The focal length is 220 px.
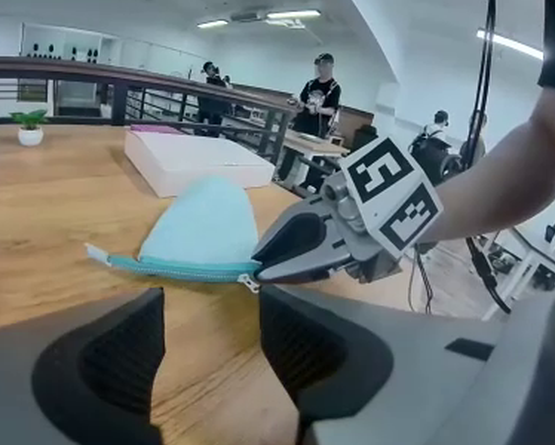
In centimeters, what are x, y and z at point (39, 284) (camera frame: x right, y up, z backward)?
(-22.2, -7.6, -14.1)

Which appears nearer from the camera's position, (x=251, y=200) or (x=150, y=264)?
(x=150, y=264)

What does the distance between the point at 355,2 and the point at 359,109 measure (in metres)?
3.158

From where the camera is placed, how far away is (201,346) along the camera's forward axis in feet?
0.618

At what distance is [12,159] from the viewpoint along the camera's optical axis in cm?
23.7

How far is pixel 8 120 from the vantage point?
357 mm

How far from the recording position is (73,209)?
0.238 meters

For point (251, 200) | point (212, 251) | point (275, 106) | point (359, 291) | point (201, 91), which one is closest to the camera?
point (212, 251)

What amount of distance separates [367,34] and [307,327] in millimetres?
3266

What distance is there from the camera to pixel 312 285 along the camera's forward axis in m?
0.328

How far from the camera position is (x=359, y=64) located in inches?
163.23

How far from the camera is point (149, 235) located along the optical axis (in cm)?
27.4

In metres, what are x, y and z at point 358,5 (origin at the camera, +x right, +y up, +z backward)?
(0.954, 1.990, -1.602)

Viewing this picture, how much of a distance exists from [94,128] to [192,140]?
16.27 inches

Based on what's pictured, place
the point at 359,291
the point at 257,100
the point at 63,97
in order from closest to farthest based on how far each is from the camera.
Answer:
the point at 359,291 → the point at 257,100 → the point at 63,97

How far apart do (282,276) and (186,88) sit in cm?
103.9

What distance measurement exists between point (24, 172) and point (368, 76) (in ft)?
17.997

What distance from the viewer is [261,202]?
50.7 centimetres

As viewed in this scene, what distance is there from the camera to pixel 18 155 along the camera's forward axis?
0.258 m

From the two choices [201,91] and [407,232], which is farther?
[201,91]

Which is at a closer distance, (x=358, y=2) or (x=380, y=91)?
(x=358, y=2)

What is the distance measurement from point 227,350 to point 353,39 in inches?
226.06

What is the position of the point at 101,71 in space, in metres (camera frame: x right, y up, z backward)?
(-0.640, 0.565, -0.544)
